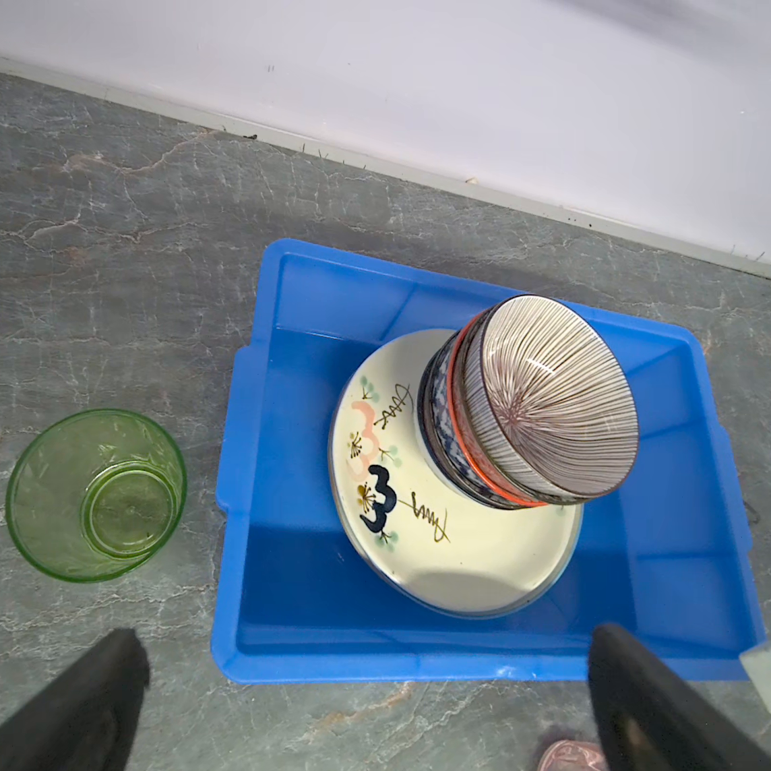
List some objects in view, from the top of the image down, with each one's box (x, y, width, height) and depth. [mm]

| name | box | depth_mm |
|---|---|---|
| blue plastic tray | [212, 240, 552, 443] | 377 |
| striped bowl | [453, 295, 186, 209] | 302 |
| white plate | [330, 330, 252, 287] | 331 |
| blue patterned bowl | [417, 332, 109, 178] | 276 |

